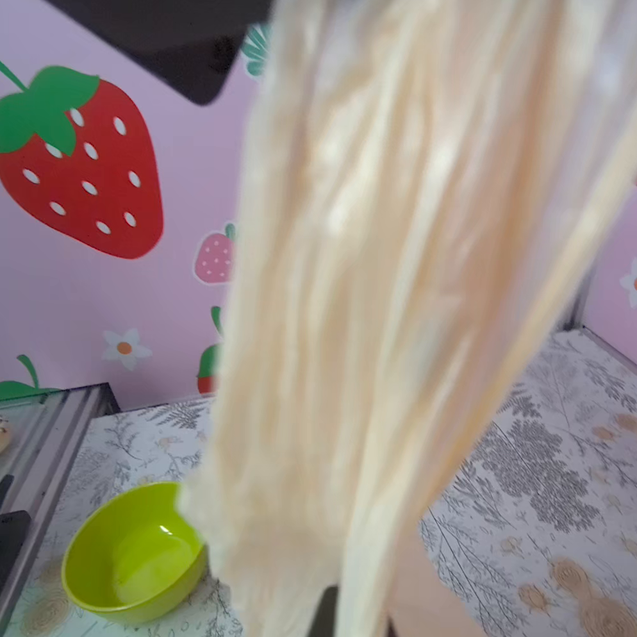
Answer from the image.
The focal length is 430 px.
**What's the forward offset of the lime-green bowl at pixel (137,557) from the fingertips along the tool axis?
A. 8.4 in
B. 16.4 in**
A

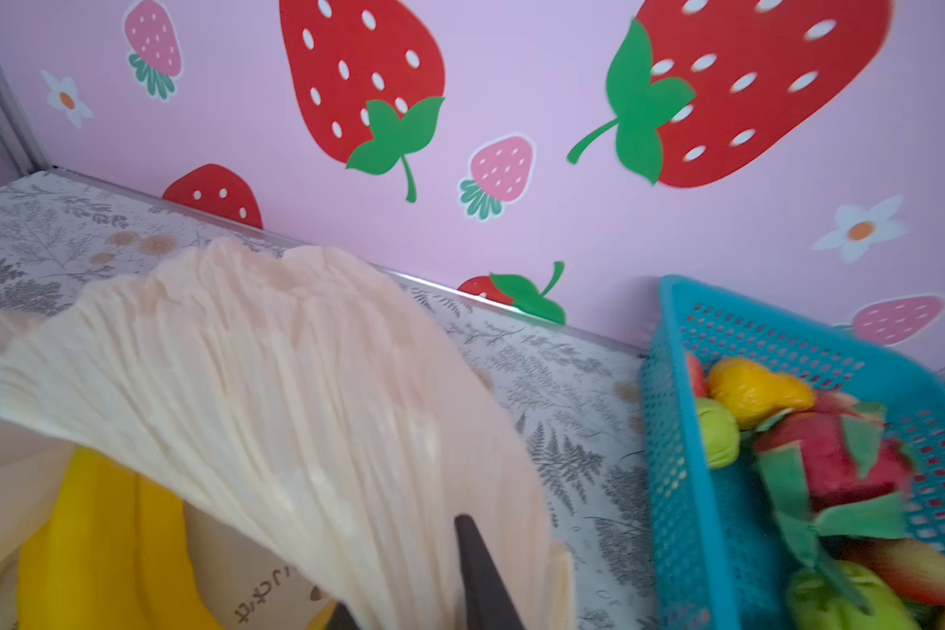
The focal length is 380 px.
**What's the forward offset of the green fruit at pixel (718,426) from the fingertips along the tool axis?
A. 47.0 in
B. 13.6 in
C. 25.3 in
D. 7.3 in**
D

